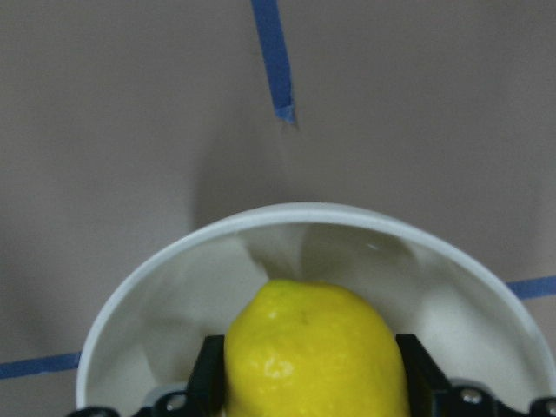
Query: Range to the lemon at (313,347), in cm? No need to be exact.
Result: 13cm
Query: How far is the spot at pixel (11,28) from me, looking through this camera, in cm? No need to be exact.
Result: 17cm
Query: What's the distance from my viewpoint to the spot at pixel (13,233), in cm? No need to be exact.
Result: 19cm
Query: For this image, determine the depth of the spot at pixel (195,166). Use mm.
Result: 177mm
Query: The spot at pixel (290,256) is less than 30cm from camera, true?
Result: yes
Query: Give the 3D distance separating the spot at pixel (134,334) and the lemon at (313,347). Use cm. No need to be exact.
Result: 7cm
